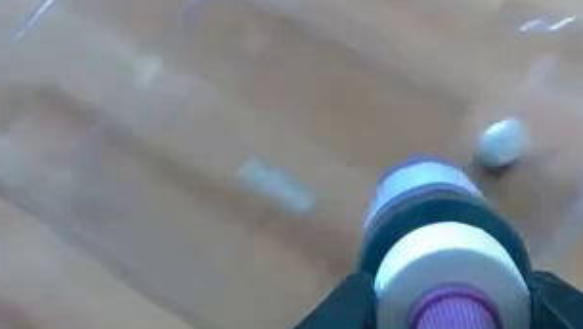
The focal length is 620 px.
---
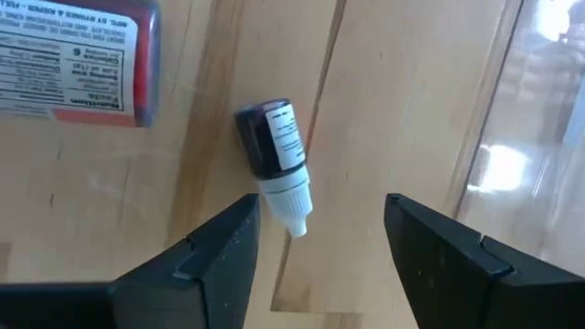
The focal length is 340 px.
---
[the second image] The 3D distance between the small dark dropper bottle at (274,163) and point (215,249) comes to 4.5 cm.
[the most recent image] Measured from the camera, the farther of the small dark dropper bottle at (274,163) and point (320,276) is point (320,276).
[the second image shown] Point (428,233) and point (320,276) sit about 7.3 cm from each other.
